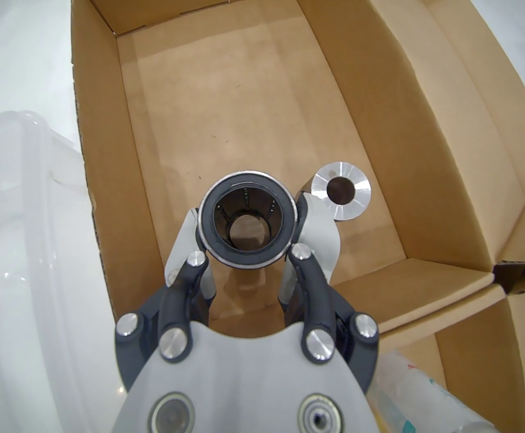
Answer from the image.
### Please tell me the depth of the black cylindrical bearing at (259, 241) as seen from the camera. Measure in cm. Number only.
16.1

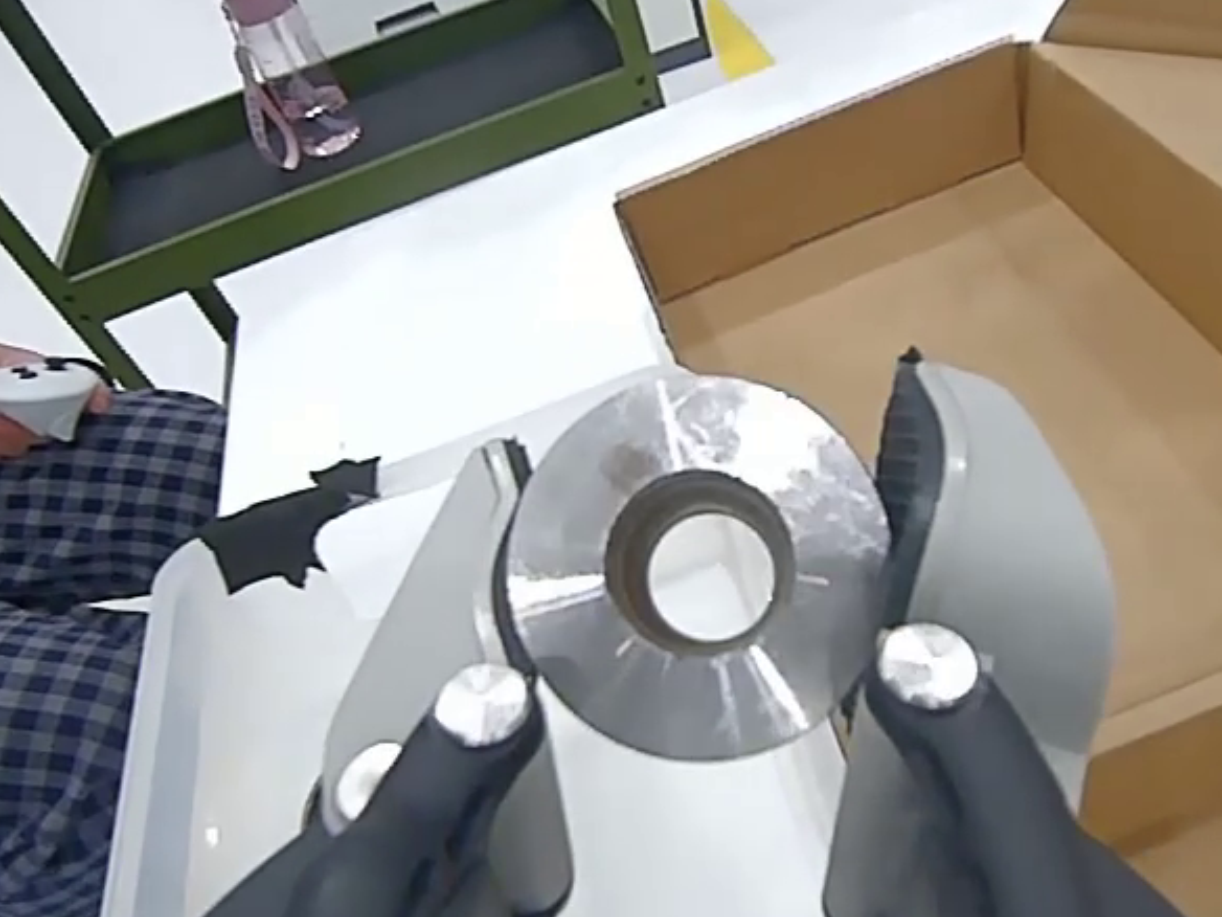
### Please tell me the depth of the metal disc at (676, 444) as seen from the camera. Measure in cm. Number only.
11.3

